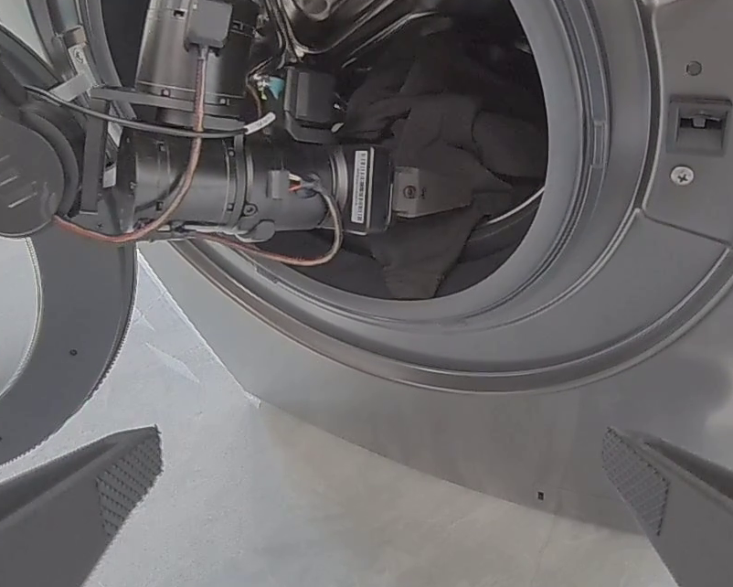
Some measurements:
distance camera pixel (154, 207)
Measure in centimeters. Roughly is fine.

It's about 21 cm away.

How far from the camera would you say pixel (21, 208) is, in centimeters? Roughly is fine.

About 18 cm from the camera.

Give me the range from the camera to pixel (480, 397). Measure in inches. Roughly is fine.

It's roughly 14 in from the lens.

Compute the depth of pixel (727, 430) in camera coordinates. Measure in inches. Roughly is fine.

It's roughly 9 in from the lens.

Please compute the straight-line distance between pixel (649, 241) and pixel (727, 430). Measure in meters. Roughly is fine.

Roughly 0.15 m.

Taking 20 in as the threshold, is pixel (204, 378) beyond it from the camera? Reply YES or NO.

YES

